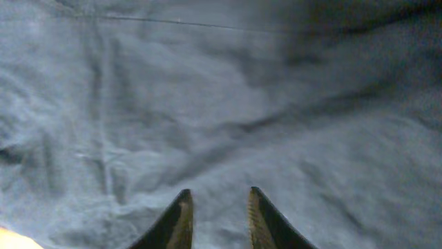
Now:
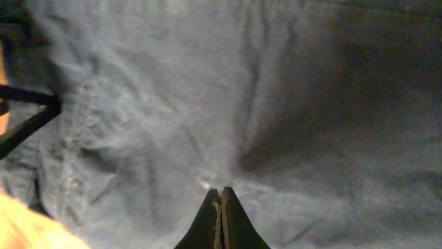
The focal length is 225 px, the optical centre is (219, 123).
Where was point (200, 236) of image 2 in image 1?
on the gripper
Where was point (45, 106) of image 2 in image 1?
out of view
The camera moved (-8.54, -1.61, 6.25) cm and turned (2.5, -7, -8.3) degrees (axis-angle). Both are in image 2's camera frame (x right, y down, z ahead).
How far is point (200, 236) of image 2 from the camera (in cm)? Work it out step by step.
In image 1: it moves with the camera, so can't triangulate
Estimated depth ≈ 5.8 cm
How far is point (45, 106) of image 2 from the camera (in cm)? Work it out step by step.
In image 1: out of view, so can't triangulate
Estimated depth ≈ 18.3 cm
